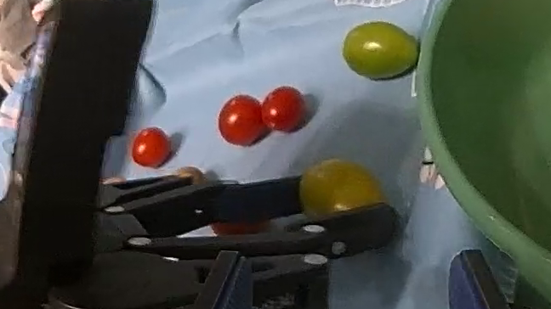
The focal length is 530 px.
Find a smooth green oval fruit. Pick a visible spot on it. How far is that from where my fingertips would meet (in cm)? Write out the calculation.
Where the fingertips would meet: pixel (359, 272), depth ≈ 12.9 cm
Smooth green oval fruit: pixel (378, 49), depth ≈ 29.7 cm
Forward = object depth - fingertip depth = 29.7 - 12.9 = 16.8 cm
Right of the fingertips ≈ 1.3 cm
Down from the fingertips ≈ -8.1 cm
Distance = √(forward² + right² + down²) = √(16.8² + 1.3² + (-8.1)²) = 18.7 cm
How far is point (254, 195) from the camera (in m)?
0.24
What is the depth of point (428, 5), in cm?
32.3
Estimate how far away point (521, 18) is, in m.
0.22
